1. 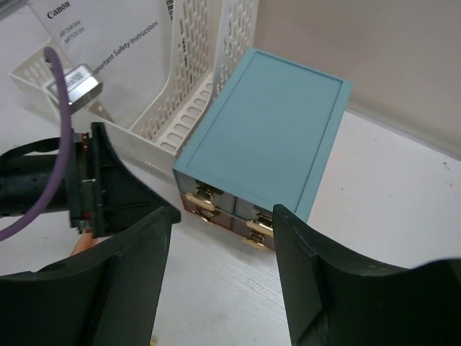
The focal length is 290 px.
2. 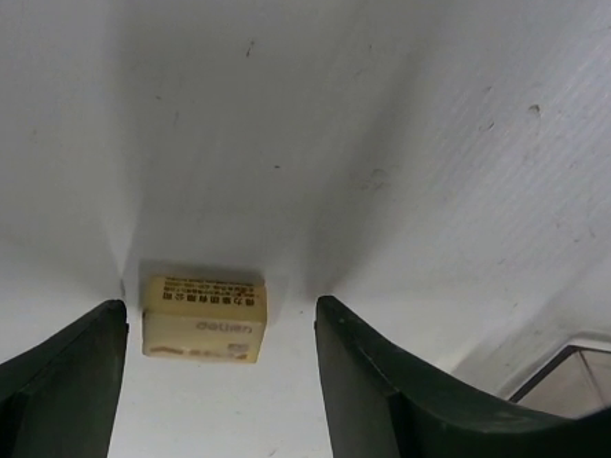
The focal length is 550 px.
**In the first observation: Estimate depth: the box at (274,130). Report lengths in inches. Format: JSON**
{"result_in": 14.1}

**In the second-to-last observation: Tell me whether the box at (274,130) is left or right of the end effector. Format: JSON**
{"result": "right"}

